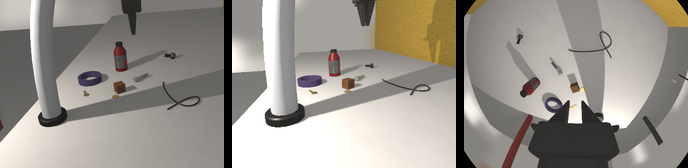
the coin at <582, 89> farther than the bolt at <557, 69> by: 5.1 centimetres
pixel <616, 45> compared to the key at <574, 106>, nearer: pixel <616, 45>
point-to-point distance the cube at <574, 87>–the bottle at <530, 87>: 19.0 centimetres
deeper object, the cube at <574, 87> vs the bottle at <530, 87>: the cube
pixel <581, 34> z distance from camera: 28.7 centimetres
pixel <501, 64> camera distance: 33.6 centimetres
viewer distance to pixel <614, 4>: 20.9 centimetres
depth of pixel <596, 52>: 31.6 centimetres
